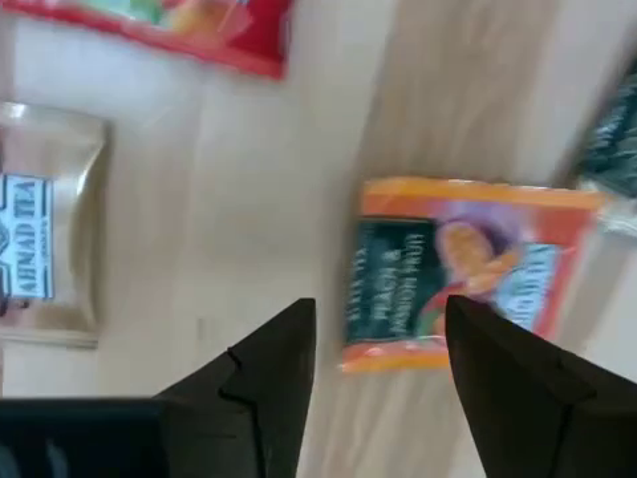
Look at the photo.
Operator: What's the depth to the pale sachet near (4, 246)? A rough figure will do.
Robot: Somewhere near 12 cm.
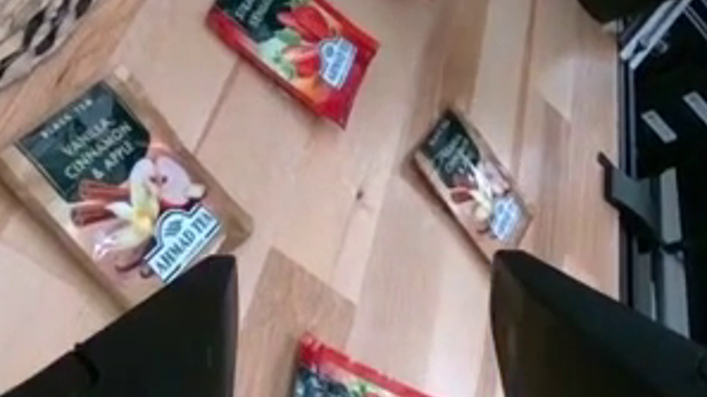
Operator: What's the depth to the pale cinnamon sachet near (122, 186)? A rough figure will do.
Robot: Somewhere near 25 cm.
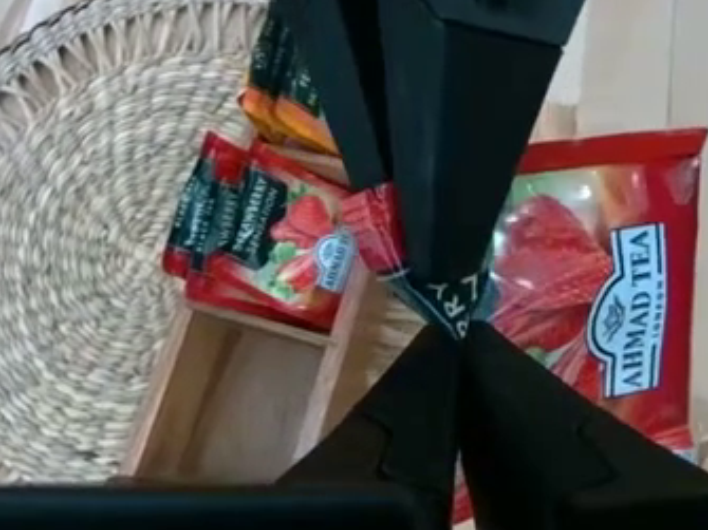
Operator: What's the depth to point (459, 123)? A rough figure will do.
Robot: Somewhere near 9 cm.
